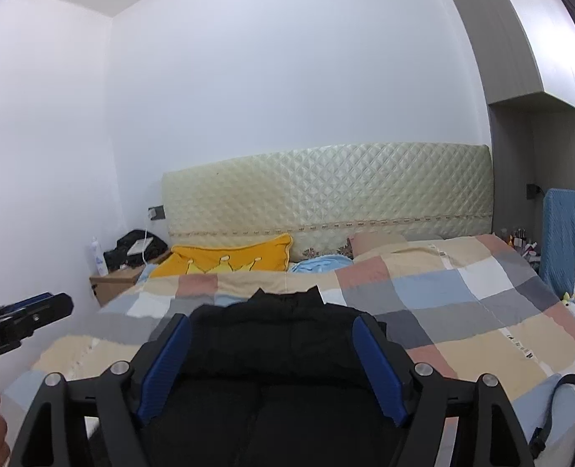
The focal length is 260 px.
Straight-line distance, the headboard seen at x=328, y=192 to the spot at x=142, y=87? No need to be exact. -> around 133 centimeters
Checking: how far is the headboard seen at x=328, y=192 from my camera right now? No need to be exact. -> around 115 centimeters
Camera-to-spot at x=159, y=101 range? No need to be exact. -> around 126 centimeters
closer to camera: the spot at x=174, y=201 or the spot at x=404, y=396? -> the spot at x=404, y=396
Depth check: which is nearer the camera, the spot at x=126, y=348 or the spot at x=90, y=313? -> the spot at x=126, y=348
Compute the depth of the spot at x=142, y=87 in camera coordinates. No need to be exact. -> around 124 centimeters
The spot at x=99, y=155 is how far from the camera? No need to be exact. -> around 129 centimeters
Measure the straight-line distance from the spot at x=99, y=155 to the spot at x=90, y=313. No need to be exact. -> around 101 centimeters
